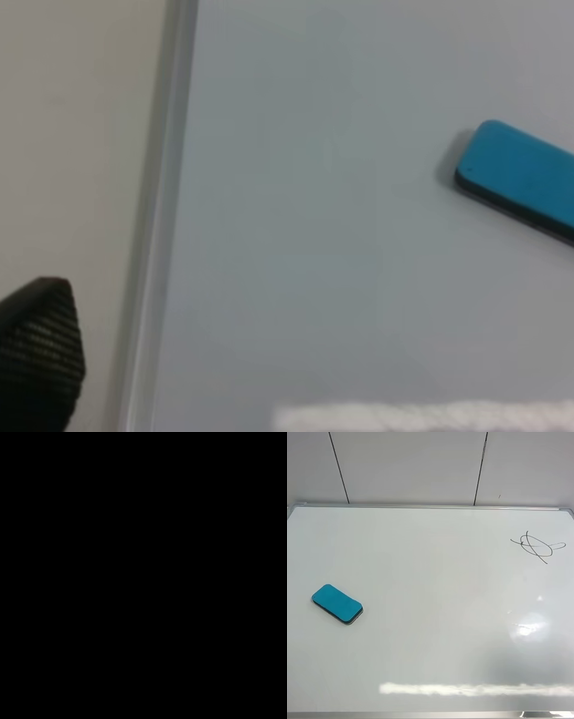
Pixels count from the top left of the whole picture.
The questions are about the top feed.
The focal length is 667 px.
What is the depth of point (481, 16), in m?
0.505
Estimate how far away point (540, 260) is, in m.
0.407
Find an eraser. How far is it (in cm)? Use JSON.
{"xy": [555, 191], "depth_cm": 40.1}
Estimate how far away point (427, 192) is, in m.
0.434
